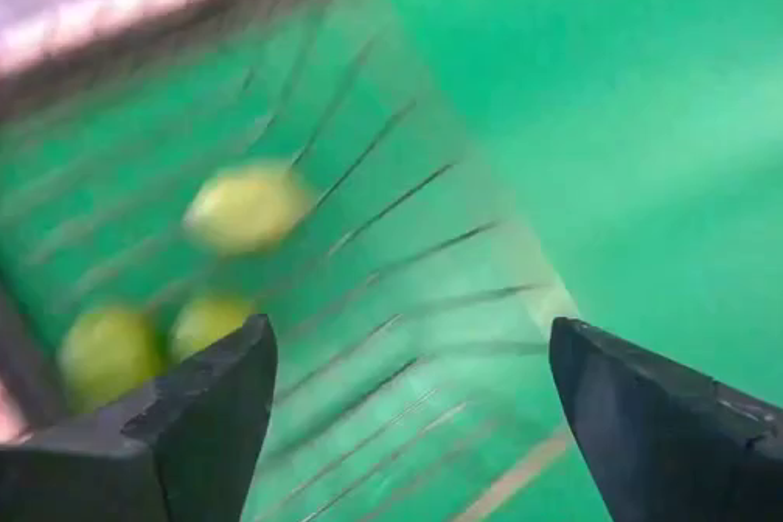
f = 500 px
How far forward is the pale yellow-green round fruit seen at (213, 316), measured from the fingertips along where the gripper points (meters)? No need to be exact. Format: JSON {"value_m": 0.13}
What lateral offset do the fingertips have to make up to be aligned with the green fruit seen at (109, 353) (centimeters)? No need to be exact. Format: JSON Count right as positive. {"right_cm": -14}
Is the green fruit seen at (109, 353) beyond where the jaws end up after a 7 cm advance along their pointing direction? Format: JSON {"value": true}
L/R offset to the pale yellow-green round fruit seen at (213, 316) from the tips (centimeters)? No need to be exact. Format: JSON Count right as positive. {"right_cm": -9}
